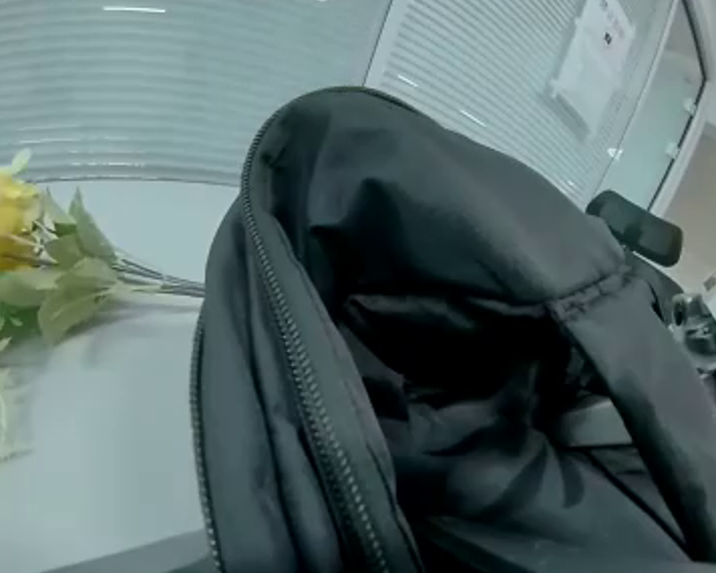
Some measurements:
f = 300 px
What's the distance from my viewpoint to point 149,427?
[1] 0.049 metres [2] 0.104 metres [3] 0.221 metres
[2] 0.104 metres
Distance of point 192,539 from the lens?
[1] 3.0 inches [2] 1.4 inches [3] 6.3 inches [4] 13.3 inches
[1] 3.0 inches
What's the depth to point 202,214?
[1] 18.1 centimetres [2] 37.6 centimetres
[2] 37.6 centimetres
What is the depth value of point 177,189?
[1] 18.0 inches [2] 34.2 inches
[1] 18.0 inches
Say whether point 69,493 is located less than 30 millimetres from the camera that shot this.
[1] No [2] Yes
[1] No
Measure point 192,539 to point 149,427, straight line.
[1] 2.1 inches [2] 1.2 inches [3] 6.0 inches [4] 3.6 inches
[1] 2.1 inches
